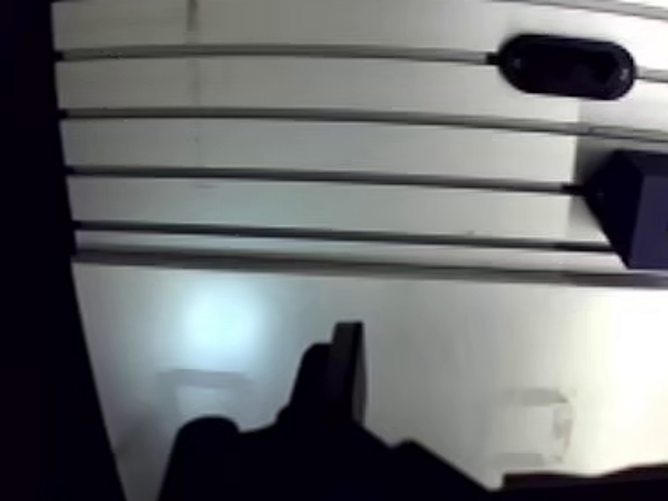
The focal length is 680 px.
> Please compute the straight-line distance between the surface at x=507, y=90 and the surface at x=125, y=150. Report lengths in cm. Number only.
31.0
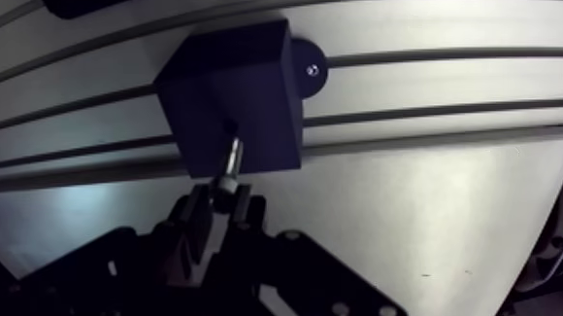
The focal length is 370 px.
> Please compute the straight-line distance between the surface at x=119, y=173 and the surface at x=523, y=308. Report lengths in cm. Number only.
279.6
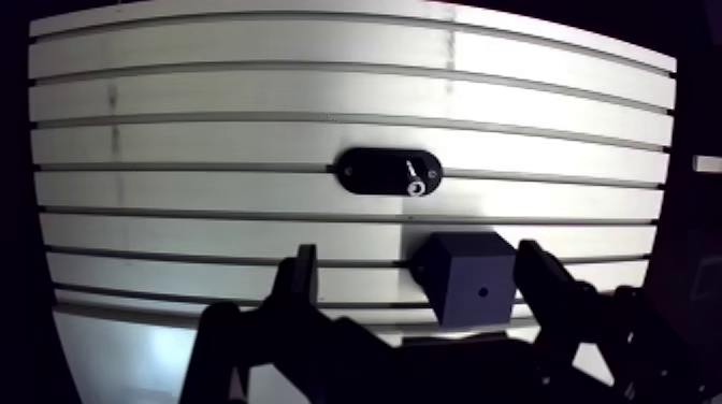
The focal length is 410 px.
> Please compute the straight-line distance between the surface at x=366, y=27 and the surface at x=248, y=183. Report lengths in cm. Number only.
19.2
